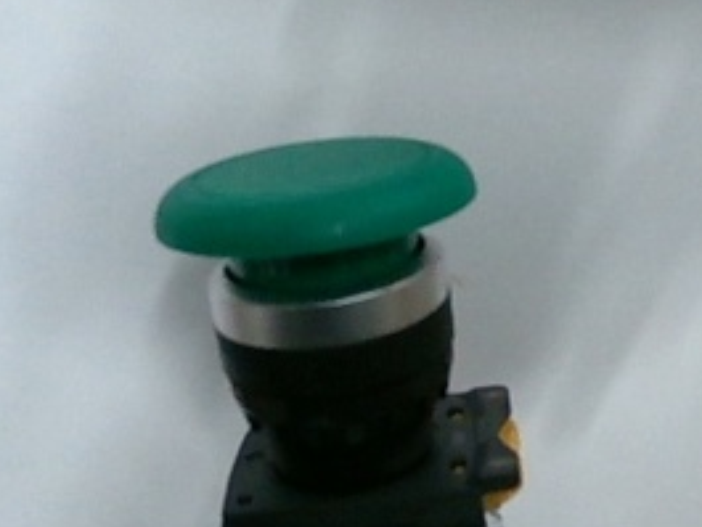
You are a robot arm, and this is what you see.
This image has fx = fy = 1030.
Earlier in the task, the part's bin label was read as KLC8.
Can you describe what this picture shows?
A green mushroom-shaped push button with a silver ring and a black base stands out against a plain, pale background.
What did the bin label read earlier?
KLC8
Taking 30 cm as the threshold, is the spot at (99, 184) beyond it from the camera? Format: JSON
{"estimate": false}
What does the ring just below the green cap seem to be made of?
Shiny metal, or metal-look plastic
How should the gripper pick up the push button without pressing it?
Grip the black body from the sides
